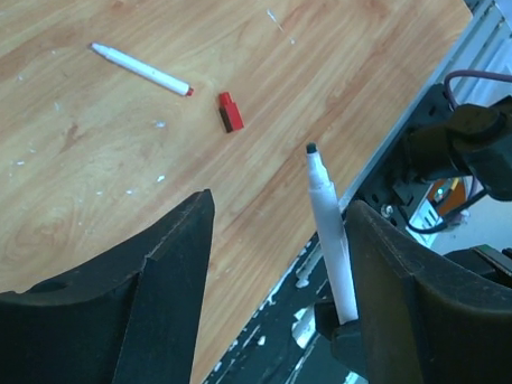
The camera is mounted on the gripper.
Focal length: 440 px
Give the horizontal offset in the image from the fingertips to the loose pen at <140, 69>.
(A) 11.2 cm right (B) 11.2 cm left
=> B
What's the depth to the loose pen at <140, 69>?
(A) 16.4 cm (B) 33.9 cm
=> B
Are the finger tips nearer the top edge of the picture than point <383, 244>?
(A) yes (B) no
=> A
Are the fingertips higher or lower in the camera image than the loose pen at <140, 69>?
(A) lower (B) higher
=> A
